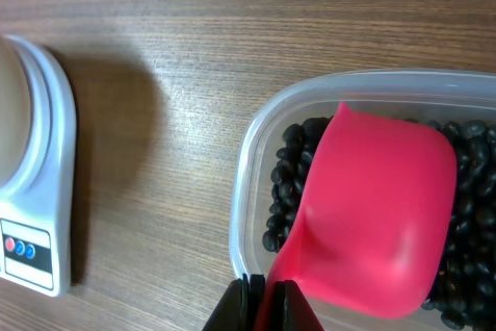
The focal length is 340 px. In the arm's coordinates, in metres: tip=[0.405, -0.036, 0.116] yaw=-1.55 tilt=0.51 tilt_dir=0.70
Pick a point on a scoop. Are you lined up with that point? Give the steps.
Scoop: pixel (359, 255)
Going straight down, the gripper lands at: (264, 297)
Error right in the picture ≈ 0.023 m
Error up in the picture ≈ 0.004 m
Picture right, in the arm's axes = (cos(yaw), sin(yaw)) = (cos(-1.55), sin(-1.55)) = (0.021, -1.000)
Picture up, in the arm's axes = (-sin(yaw), cos(yaw)) = (1.000, 0.021)
Move = error right * picture right + error up * picture up = 0.023 * (0.021, -1.000) + 0.004 * (1.000, 0.021) = (0.004, -0.023) m
Target = tip + move = (0.405, -0.036) + (0.004, -0.023) = (0.409, -0.059) m
Distance to move = sqrt(0.004^2 + (-0.023)^2) = 0.023 m
Lined up (within 0.02 m)? 0.023 >= 0.02, so no
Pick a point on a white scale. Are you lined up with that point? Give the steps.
White scale: pixel (10, 226)
Going straight down, the gripper lands at: (264, 297)
Error right in the picture ≈ -0.283 m
Error up in the picture ≈ -0.021 m, ignoring height (the point only appears above the landing spot because of the viewpoint)
Picture right, in the arm's axes = (cos(yaw), sin(yaw)) = (cos(-1.55), sin(-1.55)) = (0.021, -1.000)
Picture up, in the arm's axes = (-sin(yaw), cos(yaw)) = (1.000, 0.021)
Move = error right * picture right + error up * picture up = -0.283 * (0.021, -1.000) + (-0.021) * (1.000, 0.021) = (-0.027, 0.283) m
Target = tip + move = (0.405, -0.036) + (-0.027, 0.283) = (0.378, 0.247) m
Distance to move = sqrt((-0.027)^2 + 0.283^2) = 0.284 m
Lined up (within 0.02 m)? 0.284 >= 0.02, so no
